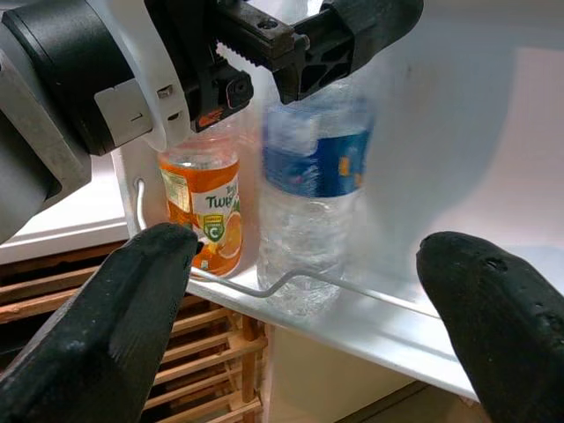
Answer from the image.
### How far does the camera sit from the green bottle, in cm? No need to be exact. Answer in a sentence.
I can't answer that: there isn't a green bottle in the photo.

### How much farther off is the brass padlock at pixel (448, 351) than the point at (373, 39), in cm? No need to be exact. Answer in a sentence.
This image doesn't seem to have a brass padlock in it.

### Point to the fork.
This image doesn't seem to have a fork in it.

### ok so the orange juice bottle and the point at (79, 28), which one is further away from the camera in this shot
Answer in a sentence.
Between the orange juice bottle and the point at (79, 28), the one lying at greater depth is the orange juice bottle.

